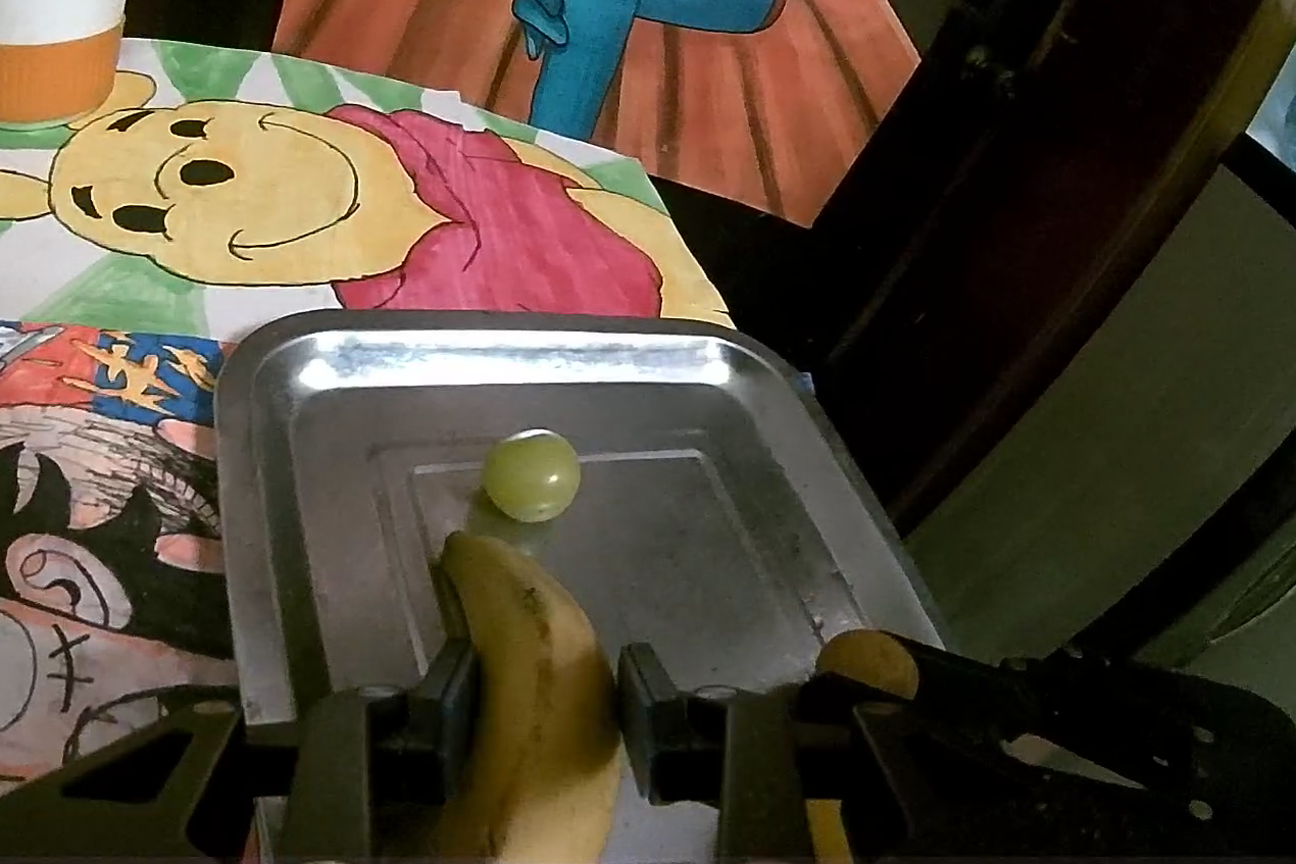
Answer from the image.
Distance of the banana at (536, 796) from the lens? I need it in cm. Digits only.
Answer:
11.8
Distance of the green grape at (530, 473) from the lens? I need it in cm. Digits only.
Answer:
20.0
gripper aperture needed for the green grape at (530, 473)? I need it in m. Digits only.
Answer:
0.026
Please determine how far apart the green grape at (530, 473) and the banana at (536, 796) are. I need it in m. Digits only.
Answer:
0.098
